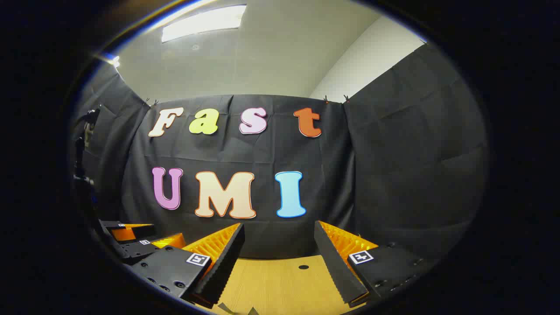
[request] Tell me the distance from the camera to pixel x=179, y=103. Answer in millimeters. A rough figure will do.
[reply] 872 mm.
[request] Tell me the distance from the camera to pixel x=367, y=119. Answer in millimeters. A rough figure will do.
[reply] 767 mm.
[request] Tell me the distance from the camera to pixel x=215, y=215. Answer in millimeters. A rough figure will do.
[reply] 663 mm.
[request] Tell me the distance from the camera to pixel x=368, y=201. Answer in millimeters. A rough figure will do.
[reply] 686 mm.
[request] Tell me the distance from the camera to pixel x=299, y=145. Answer in millimeters. A rough figure will do.
[reply] 862 mm.
